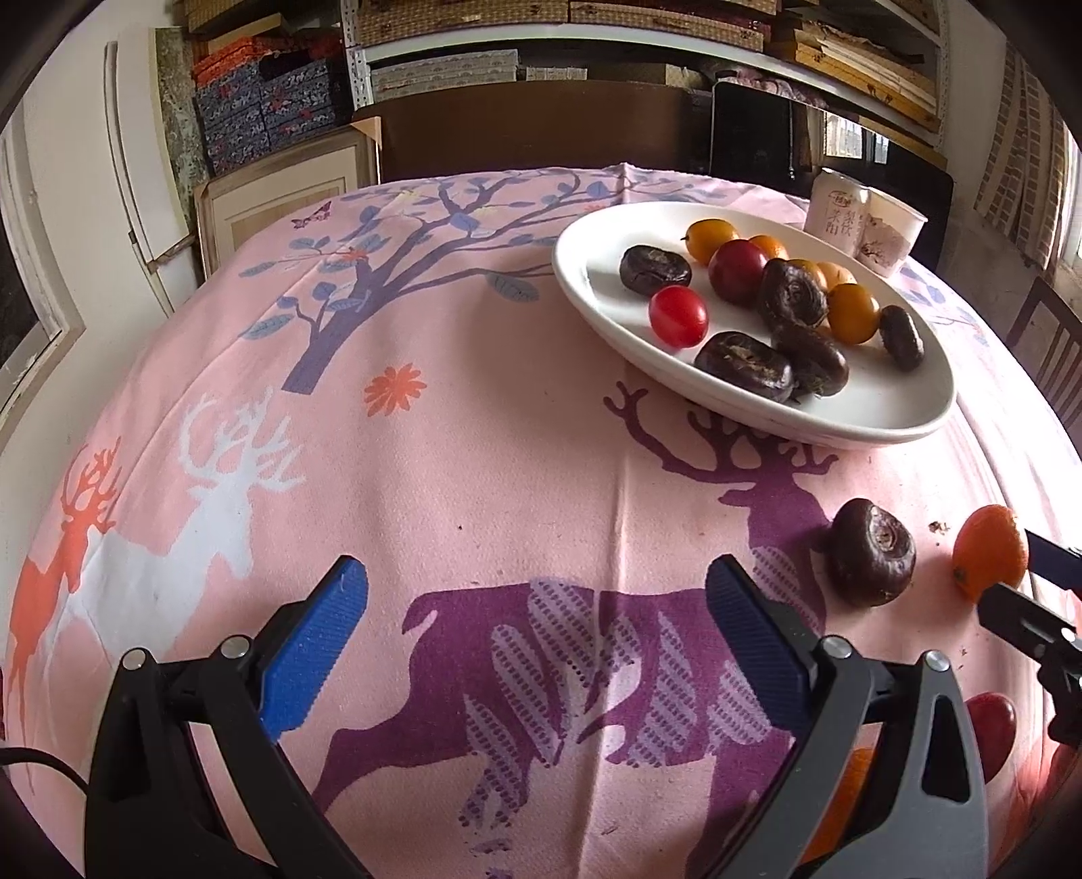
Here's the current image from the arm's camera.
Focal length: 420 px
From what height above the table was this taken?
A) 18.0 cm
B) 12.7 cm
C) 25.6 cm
B
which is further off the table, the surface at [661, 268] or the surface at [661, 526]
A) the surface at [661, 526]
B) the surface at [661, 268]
B
